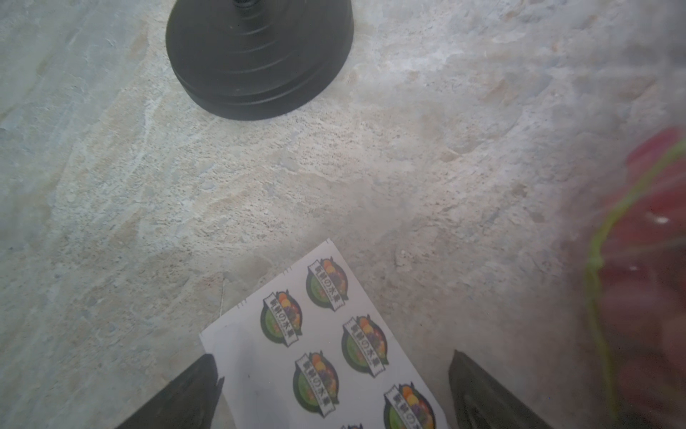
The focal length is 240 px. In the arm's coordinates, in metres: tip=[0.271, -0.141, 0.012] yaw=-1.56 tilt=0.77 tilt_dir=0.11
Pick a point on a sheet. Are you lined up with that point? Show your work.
Sheet: at (319, 345)
Spot straight below the gripper: (334, 357)
Gap right in the picture ≈ -0.007 m
Gap up in the picture ≈ 0.005 m
Picture right, in the arm's axes = (cos(yaw), sin(yaw)) = (cos(-1.56), sin(-1.56)) = (0.011, -1.000)
Picture up, in the arm's axes = (-sin(yaw), cos(yaw)) = (1.000, 0.011)
Move = gap right × picture right + gap up × picture up = -0.007 × (0.011, -1.000) + 0.005 × (1.000, 0.011) = (0.005, 0.007) m
Goal = tip + move = (0.271, -0.141) + (0.005, 0.007) = (0.276, -0.134) m
Distance to move = √(0.005² + 0.007²) = 0.009 m
Lined up (within 0.02 m)? 0.009 < 0.02, so yes
